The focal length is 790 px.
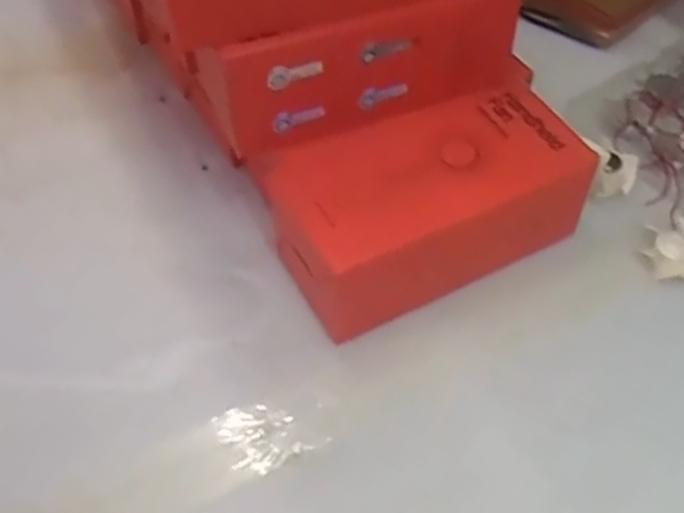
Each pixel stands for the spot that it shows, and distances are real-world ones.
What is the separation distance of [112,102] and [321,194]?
0.254 meters

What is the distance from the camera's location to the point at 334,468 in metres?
0.433

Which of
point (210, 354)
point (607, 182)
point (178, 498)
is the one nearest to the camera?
point (178, 498)

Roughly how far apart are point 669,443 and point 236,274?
0.912ft

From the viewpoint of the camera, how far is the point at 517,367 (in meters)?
0.474

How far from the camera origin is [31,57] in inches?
25.50

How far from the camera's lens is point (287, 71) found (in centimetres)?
43.9

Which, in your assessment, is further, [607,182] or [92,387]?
[607,182]

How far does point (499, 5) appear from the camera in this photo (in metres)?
0.460

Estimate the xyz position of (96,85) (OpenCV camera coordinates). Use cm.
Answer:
(-19.2, -13.4, 63.1)

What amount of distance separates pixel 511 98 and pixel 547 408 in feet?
0.646

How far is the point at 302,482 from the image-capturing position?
0.428 metres

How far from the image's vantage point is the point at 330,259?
427 millimetres

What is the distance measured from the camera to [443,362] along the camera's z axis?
470 mm

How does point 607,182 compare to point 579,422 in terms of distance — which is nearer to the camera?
point 579,422

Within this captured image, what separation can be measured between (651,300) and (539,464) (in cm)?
13.4

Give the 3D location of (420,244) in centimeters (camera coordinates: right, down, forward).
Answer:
(4.4, -0.7, 44.6)

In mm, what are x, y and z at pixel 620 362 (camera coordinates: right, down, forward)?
(170, 65, 475)

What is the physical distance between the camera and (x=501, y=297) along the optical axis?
0.496m

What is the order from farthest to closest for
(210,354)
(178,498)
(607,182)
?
1. (607,182)
2. (210,354)
3. (178,498)

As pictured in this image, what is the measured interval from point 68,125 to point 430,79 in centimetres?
28.3

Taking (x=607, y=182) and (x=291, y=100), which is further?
(x=607, y=182)

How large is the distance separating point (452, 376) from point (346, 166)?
13.8 cm
